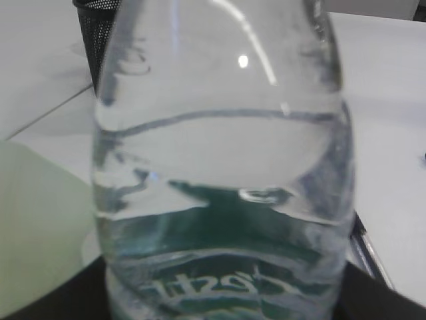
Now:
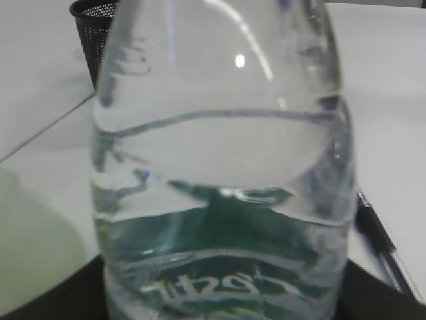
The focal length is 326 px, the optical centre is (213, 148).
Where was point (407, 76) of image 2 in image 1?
[390, 81]
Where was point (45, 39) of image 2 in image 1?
[44, 31]
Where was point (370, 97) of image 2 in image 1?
[354, 99]
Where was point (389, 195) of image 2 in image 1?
[364, 187]
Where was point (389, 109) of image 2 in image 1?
[371, 110]
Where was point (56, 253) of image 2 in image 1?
[51, 226]
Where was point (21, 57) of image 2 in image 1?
[20, 48]
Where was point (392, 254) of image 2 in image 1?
[363, 236]
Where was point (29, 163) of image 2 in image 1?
[26, 146]
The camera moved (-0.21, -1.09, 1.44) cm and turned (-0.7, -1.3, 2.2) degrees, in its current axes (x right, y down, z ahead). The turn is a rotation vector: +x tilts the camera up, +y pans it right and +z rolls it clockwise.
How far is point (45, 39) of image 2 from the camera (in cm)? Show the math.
In image 1: (44, 31)
Lens distortion: small
Without the rotation = (44, 31) rotated by (0.7, 1.3, -2.2) degrees = (48, 34)
Parallax in y = 34 − 39 = -5 px, too small to triangulate
Depth by eye ≈ 49.9 cm
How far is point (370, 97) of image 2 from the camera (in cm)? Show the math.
In image 1: (354, 99)
Lens distortion: small
Without the rotation = (354, 99) rotated by (0.7, 1.3, -2.2) degrees = (361, 89)
Parallax in x = 361 − 370 = -9 px, too small to triangulate
Depth by eye ≈ 32.9 cm
